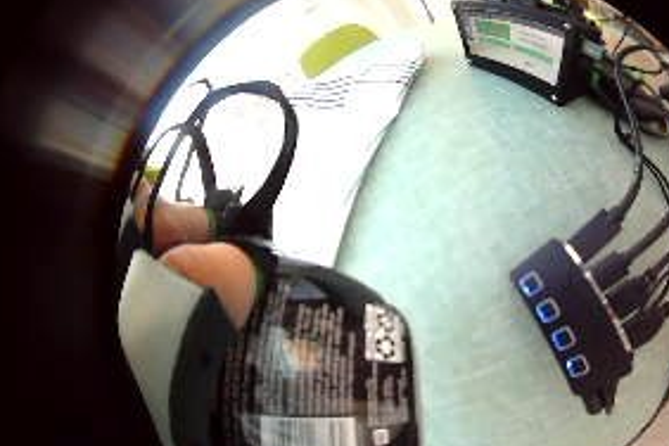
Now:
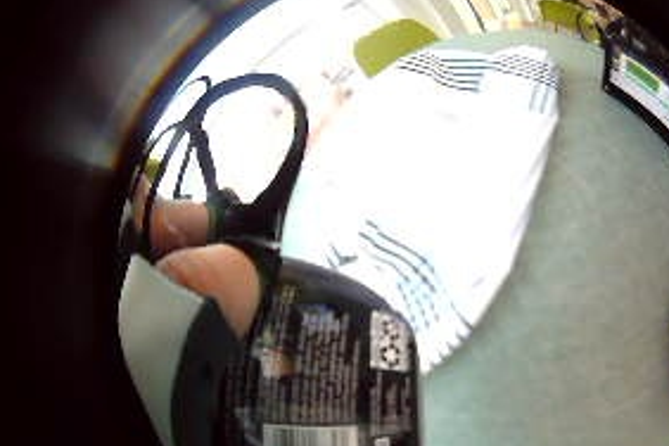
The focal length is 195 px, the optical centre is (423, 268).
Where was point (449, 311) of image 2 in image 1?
hidden
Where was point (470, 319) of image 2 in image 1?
hidden
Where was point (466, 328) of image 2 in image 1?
hidden
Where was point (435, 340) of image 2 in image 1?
hidden
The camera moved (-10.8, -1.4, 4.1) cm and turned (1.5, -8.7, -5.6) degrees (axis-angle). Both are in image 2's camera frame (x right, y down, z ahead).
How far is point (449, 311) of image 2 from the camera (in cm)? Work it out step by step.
Same point in image 1: hidden, so can't triangulate
Estimated depth: about 15.2 cm
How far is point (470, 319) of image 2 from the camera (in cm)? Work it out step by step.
Same point in image 1: hidden, so can't triangulate
Estimated depth: about 14.6 cm
